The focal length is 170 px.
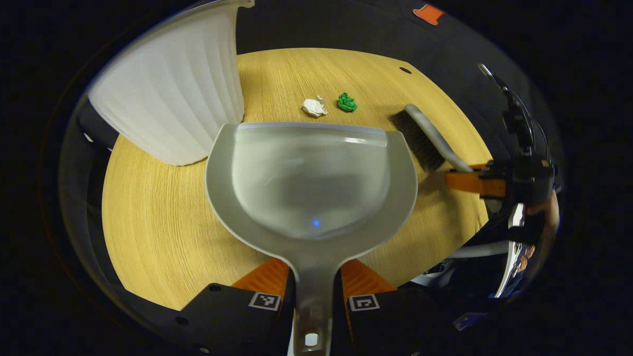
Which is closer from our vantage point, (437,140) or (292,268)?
(292,268)

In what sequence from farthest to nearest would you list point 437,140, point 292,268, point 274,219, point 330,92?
1. point 330,92
2. point 437,140
3. point 274,219
4. point 292,268

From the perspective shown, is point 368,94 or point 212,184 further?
point 368,94

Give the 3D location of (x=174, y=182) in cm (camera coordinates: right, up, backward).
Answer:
(-21.7, -0.6, -19.1)

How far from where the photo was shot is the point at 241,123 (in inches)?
6.54

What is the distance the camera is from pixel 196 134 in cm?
15.8

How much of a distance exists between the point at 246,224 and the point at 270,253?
0.129 feet

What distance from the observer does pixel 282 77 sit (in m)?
0.319

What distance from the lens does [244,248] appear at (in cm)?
17.7

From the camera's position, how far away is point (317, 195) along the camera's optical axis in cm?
16.5

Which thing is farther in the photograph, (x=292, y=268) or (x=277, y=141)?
(x=277, y=141)

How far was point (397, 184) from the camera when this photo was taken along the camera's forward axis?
15.8 cm

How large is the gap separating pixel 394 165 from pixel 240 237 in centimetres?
16.8

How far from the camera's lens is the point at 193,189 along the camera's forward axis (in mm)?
194

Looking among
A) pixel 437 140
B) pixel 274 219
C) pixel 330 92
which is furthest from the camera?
pixel 330 92

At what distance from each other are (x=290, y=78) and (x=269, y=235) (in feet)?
1.203

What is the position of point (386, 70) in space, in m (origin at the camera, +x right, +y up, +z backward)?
(0.241, 0.420, -0.429)

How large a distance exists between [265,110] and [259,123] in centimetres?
12.6

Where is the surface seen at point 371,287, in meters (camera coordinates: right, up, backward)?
(0.034, -0.075, -0.078)

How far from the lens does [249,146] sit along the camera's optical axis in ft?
0.557

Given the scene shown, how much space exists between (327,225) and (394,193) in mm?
75

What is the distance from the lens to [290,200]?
0.528ft

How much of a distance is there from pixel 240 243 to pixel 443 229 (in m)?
0.330
